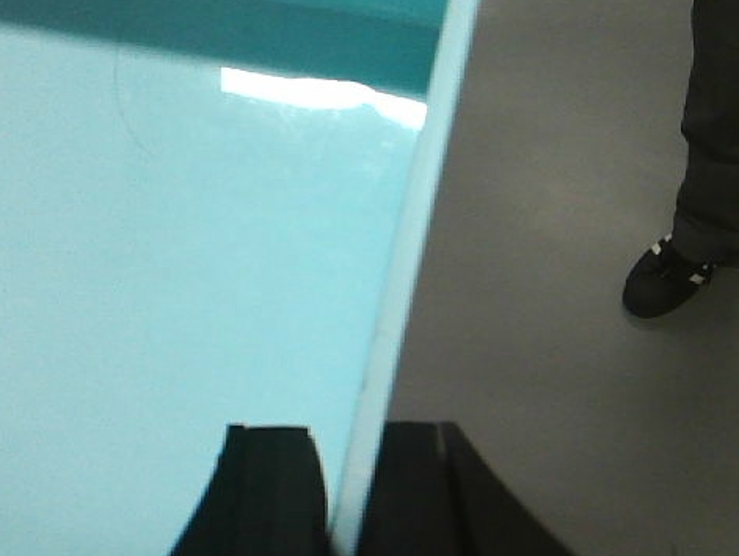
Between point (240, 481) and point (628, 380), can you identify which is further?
point (628, 380)

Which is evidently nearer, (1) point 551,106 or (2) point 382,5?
(2) point 382,5

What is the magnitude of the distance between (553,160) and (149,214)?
1316 millimetres

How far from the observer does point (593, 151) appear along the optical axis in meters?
1.457

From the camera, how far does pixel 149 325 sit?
0.220m

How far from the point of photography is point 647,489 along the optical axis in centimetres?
123.6

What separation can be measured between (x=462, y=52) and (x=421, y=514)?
3.29 inches

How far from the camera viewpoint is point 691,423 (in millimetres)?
1263

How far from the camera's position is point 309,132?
0.230 meters

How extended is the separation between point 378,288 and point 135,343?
71mm

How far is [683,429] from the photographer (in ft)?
4.131

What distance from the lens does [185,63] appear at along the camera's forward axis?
228 millimetres

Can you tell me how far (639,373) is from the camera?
1.301m

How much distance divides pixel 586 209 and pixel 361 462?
1376 millimetres

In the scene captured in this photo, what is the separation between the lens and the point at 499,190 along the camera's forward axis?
1.456 metres

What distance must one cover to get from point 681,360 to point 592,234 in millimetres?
259

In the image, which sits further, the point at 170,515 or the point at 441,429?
the point at 170,515

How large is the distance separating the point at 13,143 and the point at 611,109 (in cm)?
141.7

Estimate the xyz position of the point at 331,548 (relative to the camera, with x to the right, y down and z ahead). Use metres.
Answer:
(-0.005, 0.034, 0.098)

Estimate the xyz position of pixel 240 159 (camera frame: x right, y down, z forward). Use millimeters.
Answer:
(-38, -35, 227)

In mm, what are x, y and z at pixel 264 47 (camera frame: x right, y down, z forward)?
(-31, -69, 229)

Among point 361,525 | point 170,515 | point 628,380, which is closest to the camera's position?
point 361,525

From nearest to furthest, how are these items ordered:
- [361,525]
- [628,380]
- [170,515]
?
1. [361,525]
2. [170,515]
3. [628,380]
